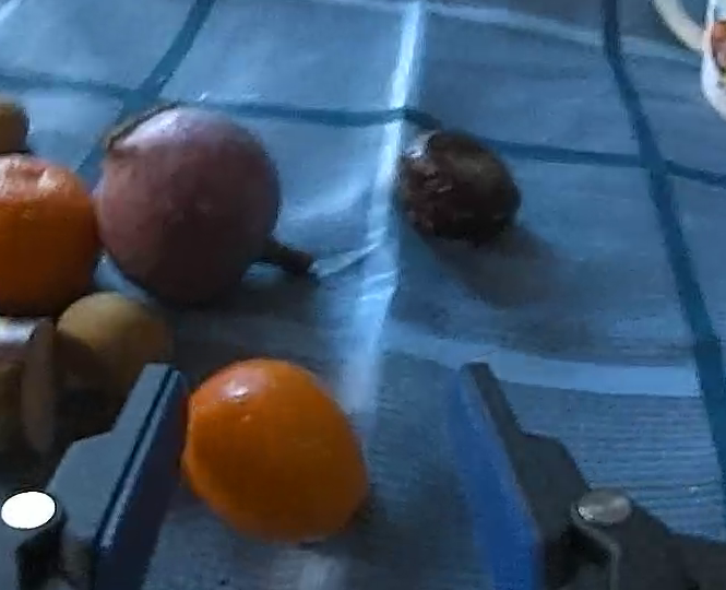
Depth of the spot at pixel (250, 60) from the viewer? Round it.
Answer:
about 27cm
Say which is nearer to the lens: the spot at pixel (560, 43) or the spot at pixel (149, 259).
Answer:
the spot at pixel (149, 259)
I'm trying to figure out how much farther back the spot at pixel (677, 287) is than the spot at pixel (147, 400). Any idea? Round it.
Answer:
about 10cm
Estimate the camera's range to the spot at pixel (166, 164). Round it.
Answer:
about 15cm
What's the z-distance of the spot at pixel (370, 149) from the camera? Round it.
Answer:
about 23cm
